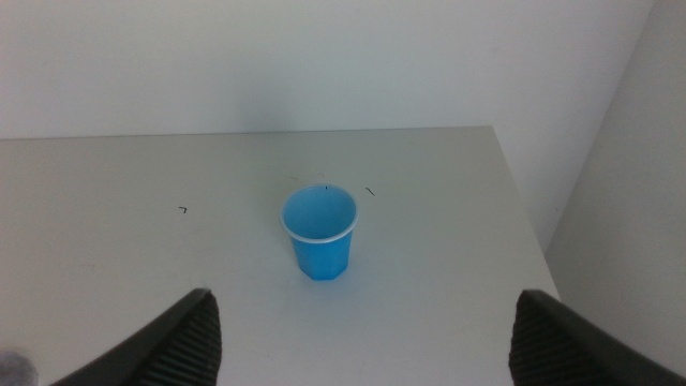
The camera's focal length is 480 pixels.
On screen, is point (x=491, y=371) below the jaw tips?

Yes.

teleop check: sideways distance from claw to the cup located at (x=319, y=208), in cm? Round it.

3 centimetres to the left.

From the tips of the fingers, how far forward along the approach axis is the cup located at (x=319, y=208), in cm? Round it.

~33 centimetres.

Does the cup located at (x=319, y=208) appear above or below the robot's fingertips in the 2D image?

Above.

